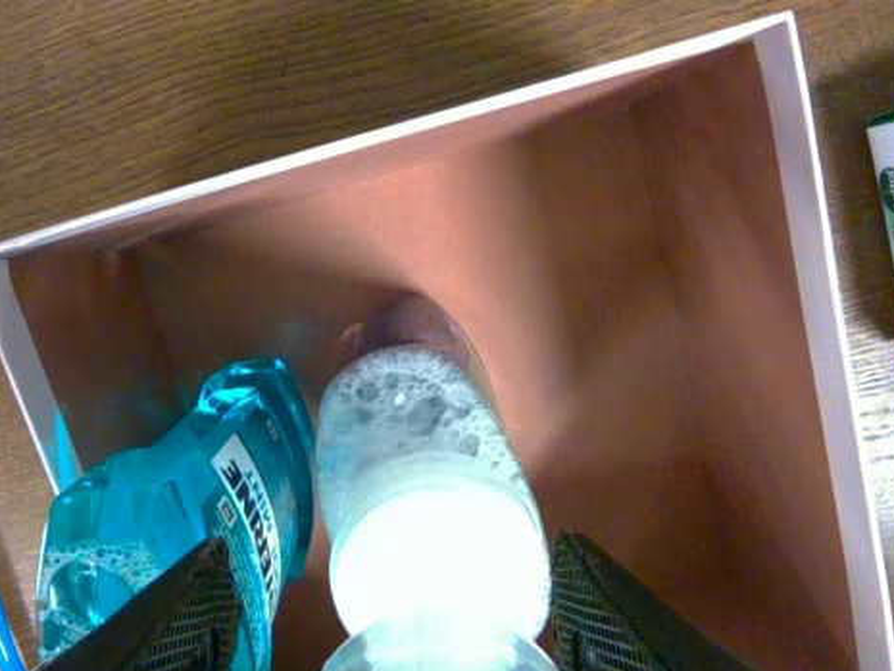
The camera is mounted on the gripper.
range to the bottle at x=181, y=491 from gripper tips (mm): 50
